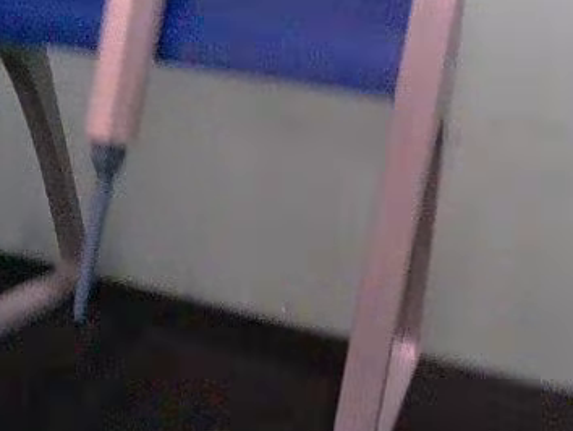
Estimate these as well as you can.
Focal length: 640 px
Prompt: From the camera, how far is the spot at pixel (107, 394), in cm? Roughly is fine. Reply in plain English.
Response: Measured from the camera, the spot at pixel (107, 394) is 40 cm away.

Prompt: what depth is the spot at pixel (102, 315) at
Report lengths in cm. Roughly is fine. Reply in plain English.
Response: Relative to the camera, the spot at pixel (102, 315) sits at a depth of 50 cm.

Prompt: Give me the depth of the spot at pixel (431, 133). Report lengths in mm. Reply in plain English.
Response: The z-distance from the camera to the spot at pixel (431, 133) is 302 mm.

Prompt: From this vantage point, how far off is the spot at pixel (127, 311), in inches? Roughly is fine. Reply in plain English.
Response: From the lens, the spot at pixel (127, 311) is about 20 in away.

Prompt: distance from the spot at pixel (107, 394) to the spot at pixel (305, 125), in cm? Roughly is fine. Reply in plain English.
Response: A string stretched from the spot at pixel (107, 394) to the spot at pixel (305, 125) would measure 23 cm.

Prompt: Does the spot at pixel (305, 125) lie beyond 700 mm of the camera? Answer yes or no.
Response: no

